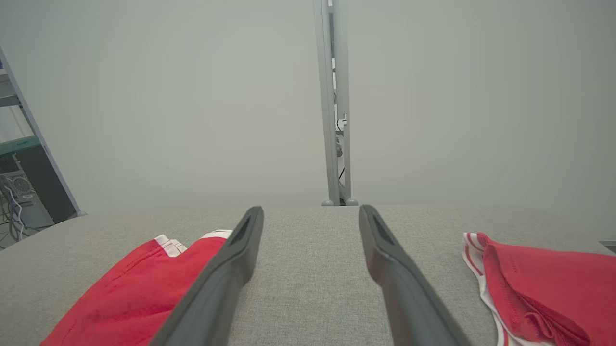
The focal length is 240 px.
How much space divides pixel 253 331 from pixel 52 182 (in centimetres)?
152.4

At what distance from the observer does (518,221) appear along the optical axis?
35.4cm

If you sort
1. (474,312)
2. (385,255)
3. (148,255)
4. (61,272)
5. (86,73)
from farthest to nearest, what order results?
(86,73) → (61,272) → (148,255) → (474,312) → (385,255)

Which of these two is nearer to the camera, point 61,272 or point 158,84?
point 61,272

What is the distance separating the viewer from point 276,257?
1.046 feet

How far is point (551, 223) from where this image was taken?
338mm

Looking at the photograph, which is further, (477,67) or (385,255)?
(477,67)

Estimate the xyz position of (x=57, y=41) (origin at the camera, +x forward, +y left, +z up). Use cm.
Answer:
(64.0, 71.7, 37.9)

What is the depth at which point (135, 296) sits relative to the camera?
0.22 m

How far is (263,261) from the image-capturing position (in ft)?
1.03

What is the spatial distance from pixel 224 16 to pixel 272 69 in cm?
17.3

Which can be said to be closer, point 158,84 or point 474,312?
point 474,312

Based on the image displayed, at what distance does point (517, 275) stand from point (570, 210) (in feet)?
2.18

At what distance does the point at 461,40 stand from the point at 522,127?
0.27 meters

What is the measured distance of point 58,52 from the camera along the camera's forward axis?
651 mm

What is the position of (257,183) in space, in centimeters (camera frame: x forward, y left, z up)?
(76.1, 15.7, -3.5)

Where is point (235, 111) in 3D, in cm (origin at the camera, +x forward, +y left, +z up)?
(68.9, 20.7, 17.8)

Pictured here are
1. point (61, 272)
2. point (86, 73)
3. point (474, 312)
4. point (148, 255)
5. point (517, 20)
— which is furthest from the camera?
point (86, 73)

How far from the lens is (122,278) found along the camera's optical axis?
0.25 meters

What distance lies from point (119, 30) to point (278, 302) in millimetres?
797

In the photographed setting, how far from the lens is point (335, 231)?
369mm

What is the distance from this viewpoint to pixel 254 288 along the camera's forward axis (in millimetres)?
271

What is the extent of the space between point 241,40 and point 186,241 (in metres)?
0.51
